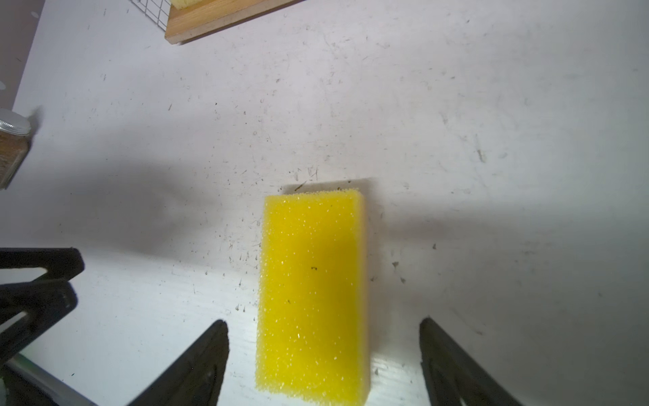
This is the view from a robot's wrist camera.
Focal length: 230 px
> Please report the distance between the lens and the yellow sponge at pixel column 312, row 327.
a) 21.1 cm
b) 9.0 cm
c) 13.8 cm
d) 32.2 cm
c
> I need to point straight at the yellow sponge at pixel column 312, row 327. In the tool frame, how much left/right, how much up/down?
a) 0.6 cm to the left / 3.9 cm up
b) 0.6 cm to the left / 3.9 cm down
b
